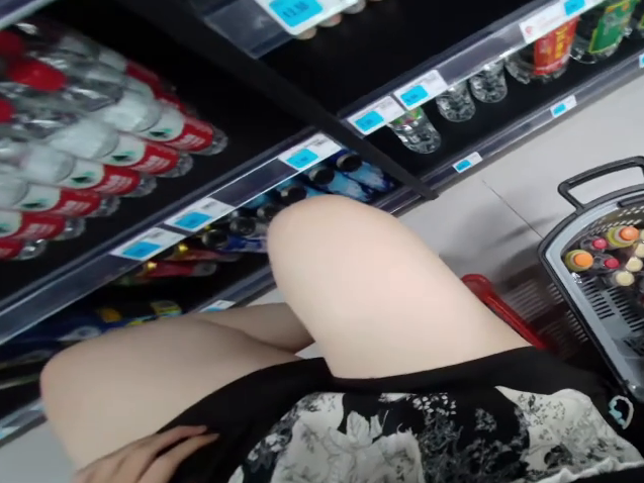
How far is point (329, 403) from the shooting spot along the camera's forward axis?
0.349 meters

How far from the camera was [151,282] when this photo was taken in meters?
1.114

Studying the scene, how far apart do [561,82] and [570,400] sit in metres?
0.927

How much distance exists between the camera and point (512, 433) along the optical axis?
22.1 centimetres

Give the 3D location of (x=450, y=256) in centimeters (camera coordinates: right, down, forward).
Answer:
(31.1, 5.4, 90.9)

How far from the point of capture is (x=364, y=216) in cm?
35.6

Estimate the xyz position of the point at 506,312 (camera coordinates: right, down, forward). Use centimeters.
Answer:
(36.4, 21.8, 66.6)

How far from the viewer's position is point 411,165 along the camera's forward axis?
86.1cm

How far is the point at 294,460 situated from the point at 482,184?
83.5 centimetres

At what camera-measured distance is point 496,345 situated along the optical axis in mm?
304

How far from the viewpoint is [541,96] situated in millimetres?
703

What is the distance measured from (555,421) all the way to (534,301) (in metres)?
0.602

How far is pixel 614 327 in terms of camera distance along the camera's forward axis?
614mm

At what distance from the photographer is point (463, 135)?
80.6 centimetres

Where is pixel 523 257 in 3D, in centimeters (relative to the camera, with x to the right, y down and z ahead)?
(47.9, 5.4, 77.7)
